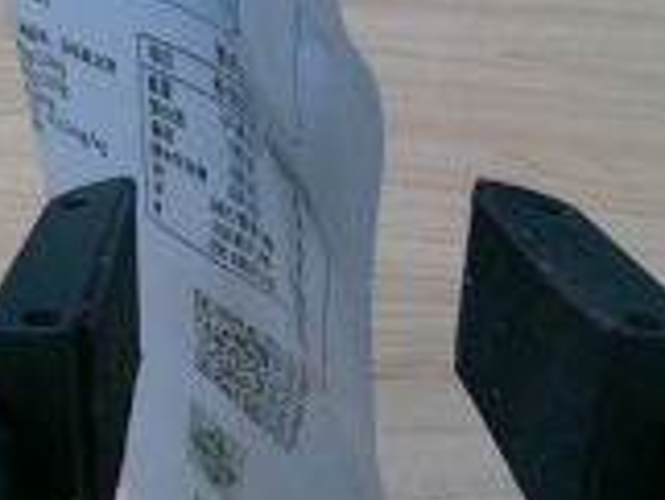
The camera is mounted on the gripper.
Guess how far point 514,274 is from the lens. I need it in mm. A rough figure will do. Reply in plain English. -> The distance between the lens and point 514,274 is 92 millimeters.
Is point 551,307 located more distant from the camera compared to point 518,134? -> no
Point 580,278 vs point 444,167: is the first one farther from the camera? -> no
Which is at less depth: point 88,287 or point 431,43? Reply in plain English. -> From the camera's viewpoint, the closer of point 88,287 and point 431,43 is point 88,287.
